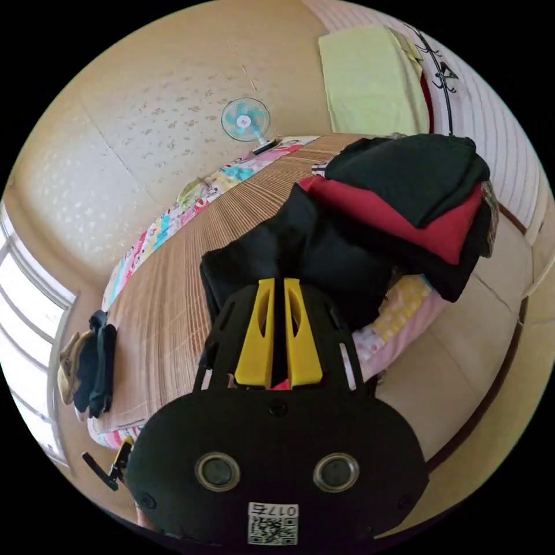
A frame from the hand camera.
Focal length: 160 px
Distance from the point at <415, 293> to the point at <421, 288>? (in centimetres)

1.3 cm

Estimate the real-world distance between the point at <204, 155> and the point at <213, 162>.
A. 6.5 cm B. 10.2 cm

B

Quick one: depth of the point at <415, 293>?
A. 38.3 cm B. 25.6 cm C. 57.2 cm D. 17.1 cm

D

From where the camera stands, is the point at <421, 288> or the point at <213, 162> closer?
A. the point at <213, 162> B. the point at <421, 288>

B

